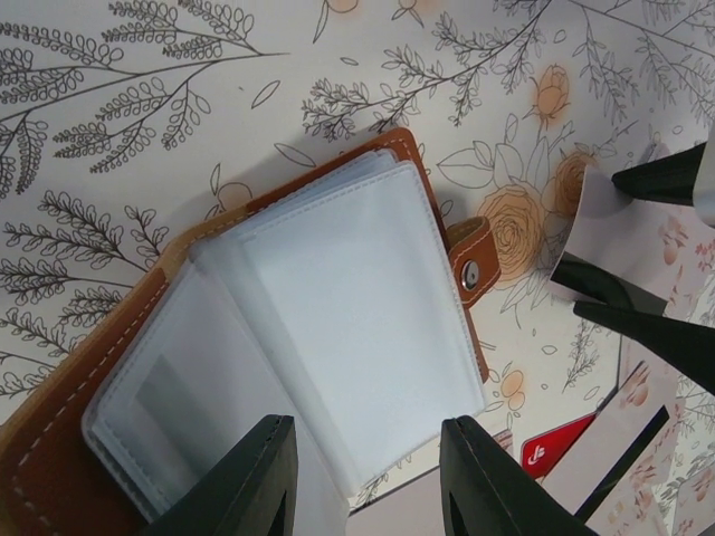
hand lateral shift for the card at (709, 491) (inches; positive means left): -9.2
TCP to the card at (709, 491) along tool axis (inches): 6.4
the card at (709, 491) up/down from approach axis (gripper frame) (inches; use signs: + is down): 8.1
